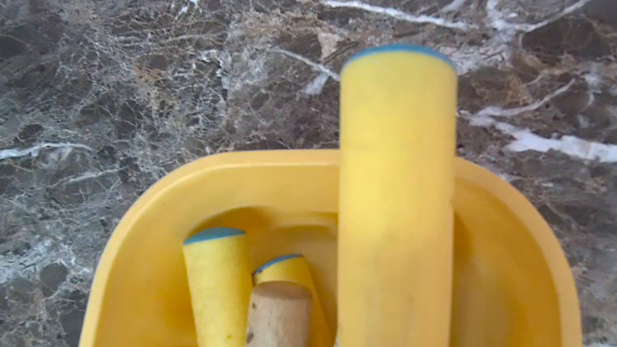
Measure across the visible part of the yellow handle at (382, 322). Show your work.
True size ~ 2.2 cm
Opposite edges: (337, 322), (449, 324)
Size in the image = sqrt((449 - 337)**2 + (324 - 322)**2) = 112 px
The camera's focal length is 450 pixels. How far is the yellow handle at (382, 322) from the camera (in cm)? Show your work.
Distance = focal length * true size / size in the image = 450 * 2.2 / 112 = 8.8 cm
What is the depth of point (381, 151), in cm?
8.4
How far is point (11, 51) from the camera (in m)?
0.28
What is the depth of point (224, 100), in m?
0.25
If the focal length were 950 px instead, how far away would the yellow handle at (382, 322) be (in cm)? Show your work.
Distance = focal length * true size / size in the image = 950 * 2.2 / 112 = 18.7 cm
